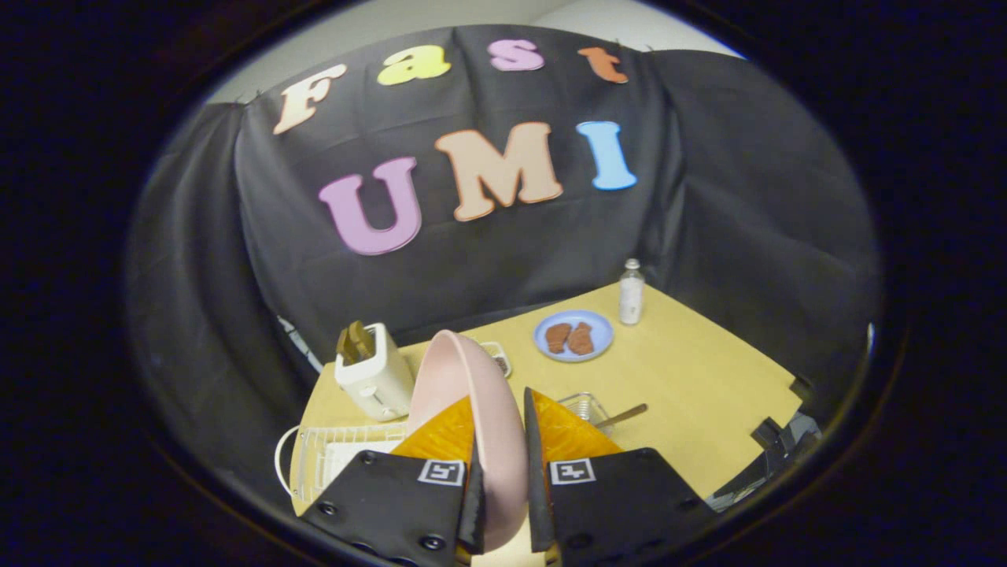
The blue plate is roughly 21 cm across.
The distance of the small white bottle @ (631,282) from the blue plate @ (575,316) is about 20 cm.
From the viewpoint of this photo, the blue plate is 73 cm away.
